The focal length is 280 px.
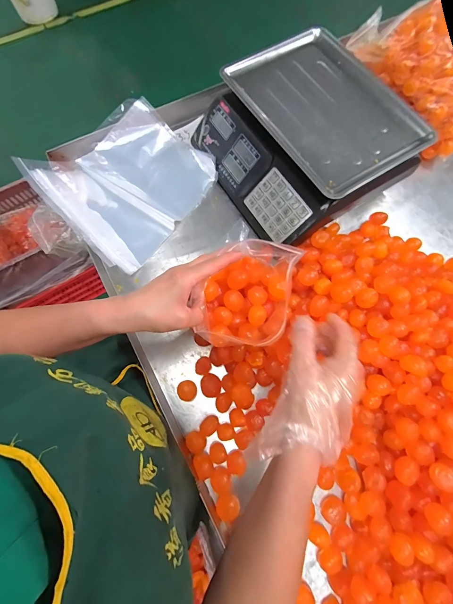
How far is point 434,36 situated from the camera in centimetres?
52.2

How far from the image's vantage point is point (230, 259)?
1.111 ft

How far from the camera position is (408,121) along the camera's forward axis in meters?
0.49

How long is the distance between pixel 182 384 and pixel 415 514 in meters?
0.38

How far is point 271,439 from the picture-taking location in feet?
0.82

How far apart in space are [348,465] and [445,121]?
0.68m

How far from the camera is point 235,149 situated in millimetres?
539

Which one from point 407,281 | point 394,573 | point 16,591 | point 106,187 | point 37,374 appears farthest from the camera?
point 106,187

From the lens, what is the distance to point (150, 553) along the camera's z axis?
0.20 metres

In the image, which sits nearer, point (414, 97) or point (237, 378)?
point (237, 378)

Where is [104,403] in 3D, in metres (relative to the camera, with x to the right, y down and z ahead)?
(-0.111, 0.092, 0.256)

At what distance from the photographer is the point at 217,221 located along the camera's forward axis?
57.0 centimetres

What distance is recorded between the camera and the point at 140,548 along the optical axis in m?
0.20

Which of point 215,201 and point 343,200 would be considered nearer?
point 343,200

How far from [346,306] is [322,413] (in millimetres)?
247

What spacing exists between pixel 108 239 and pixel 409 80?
673 millimetres

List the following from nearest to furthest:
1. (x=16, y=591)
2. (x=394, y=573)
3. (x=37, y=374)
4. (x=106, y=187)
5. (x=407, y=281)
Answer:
(x=16, y=591) → (x=37, y=374) → (x=394, y=573) → (x=407, y=281) → (x=106, y=187)

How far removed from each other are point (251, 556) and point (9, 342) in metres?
0.31

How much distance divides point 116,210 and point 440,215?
66.5 centimetres

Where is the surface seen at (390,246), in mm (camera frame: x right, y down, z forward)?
(313, -107, 535)

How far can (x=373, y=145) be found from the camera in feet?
1.57

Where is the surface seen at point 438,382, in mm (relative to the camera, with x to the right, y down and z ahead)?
(321, 122, 424)

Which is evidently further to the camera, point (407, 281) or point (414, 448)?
point (407, 281)
